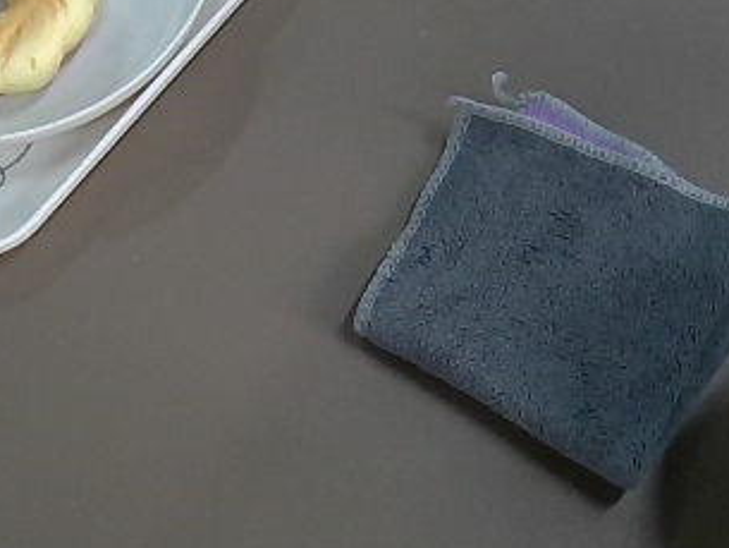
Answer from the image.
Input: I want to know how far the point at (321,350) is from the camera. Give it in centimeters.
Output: roughly 42.9 cm
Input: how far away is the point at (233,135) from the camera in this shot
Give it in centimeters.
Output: roughly 46.7 cm
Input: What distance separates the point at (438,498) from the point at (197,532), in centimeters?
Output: roughly 9.0 cm
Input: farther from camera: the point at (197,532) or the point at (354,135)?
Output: the point at (354,135)
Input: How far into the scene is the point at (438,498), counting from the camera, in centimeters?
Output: roughly 40.5 cm
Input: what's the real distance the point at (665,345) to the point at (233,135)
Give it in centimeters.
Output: roughly 19.3 cm
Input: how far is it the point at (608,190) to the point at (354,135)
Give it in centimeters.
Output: roughly 10.5 cm
